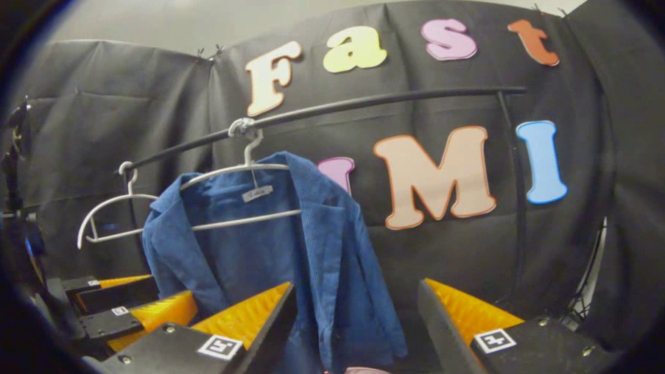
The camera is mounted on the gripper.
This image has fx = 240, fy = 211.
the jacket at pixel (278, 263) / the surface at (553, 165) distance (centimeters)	85
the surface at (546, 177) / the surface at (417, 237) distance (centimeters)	49
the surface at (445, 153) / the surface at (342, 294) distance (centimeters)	51
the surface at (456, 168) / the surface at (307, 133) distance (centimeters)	50
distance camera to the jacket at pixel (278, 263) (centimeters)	40
